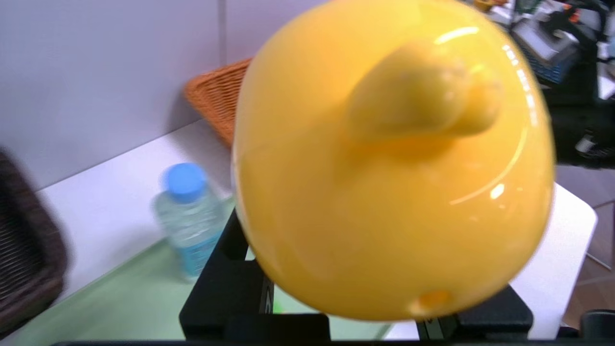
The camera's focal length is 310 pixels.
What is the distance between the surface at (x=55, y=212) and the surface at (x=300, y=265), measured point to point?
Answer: Around 18 inches
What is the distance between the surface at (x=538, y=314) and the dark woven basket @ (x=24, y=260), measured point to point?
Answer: Around 26 inches
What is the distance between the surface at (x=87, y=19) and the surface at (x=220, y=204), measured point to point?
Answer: Around 10 inches
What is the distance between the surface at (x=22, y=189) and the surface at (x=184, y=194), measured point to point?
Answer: Around 7 inches
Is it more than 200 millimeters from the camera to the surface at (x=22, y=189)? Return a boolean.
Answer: True
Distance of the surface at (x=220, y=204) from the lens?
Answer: Around 12 inches
